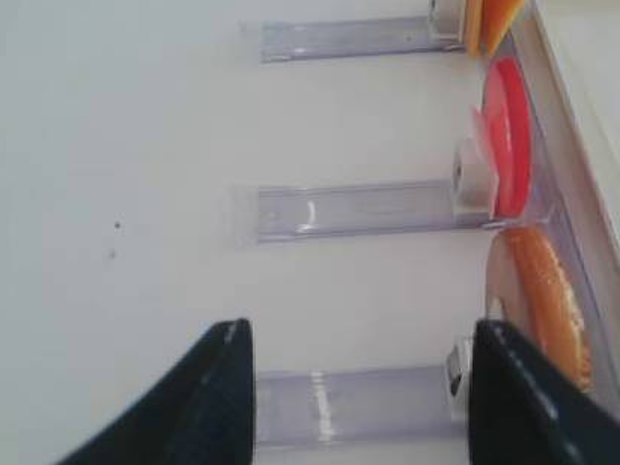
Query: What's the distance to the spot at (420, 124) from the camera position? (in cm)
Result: Roughly 44.6 cm
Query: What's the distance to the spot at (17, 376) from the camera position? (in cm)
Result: Roughly 36.8 cm
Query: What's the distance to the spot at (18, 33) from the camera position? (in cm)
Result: Roughly 52.4 cm
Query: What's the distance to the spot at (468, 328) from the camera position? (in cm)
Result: Roughly 36.3 cm
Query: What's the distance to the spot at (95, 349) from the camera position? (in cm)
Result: Roughly 37.3 cm
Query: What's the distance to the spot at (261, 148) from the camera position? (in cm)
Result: Roughly 44.4 cm
